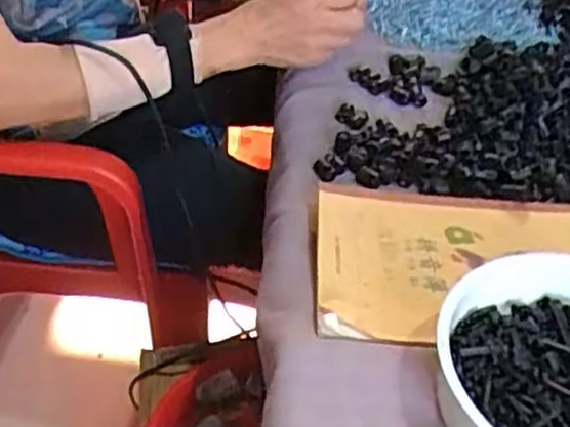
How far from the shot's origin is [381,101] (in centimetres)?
68.6

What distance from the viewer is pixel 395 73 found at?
0.715 m

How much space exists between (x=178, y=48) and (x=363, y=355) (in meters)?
0.412

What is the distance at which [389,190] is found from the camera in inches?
23.04

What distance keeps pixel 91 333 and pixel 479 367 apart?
76.9 centimetres

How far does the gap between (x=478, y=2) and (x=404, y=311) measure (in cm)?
47.9

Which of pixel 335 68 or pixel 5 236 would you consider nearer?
pixel 335 68

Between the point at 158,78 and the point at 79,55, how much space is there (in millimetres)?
68

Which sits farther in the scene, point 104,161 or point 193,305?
point 193,305

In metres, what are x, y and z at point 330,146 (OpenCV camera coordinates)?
(0.038, -0.056, 0.628)

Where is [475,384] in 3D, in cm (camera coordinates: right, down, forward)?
(10.5, 9.5, 41.8)

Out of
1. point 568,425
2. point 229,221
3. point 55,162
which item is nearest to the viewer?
point 568,425

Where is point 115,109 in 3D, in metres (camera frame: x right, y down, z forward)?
(-0.153, -0.094, 0.658)

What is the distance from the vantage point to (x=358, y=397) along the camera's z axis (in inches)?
16.79

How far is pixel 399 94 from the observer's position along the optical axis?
69.2 centimetres

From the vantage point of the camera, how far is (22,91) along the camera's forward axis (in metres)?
0.604

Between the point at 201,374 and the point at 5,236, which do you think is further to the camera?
the point at 5,236

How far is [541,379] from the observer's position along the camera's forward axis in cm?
42.1

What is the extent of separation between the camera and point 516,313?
47.1 cm

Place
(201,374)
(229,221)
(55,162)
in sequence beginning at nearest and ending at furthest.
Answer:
(55,162)
(201,374)
(229,221)

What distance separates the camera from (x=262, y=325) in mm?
502

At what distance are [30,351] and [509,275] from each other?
2.712 ft

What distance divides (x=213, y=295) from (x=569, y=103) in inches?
15.57
